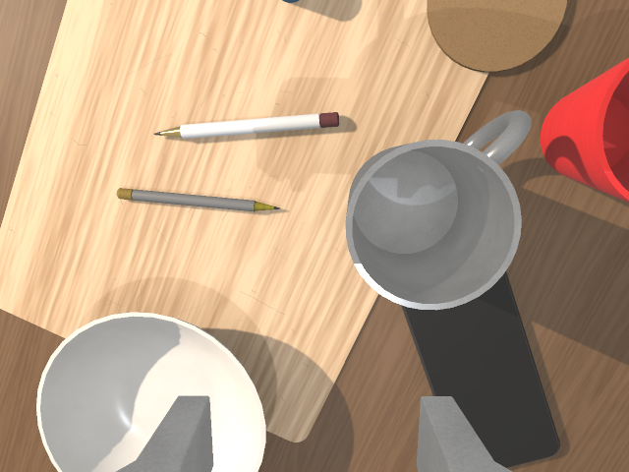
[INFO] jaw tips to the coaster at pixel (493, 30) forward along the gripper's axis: 19.4 centimeters
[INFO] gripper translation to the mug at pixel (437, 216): Right: 8.5 centimeters; up: 2.9 centimeters; forward: 19.1 centimeters
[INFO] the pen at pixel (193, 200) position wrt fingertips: Left: 8.8 centimeters; up: 3.9 centimeters; forward: 20.2 centimeters
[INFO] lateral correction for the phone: Right: 12.6 centimeters
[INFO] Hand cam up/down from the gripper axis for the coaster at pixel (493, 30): Up
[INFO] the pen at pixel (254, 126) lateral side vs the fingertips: Left
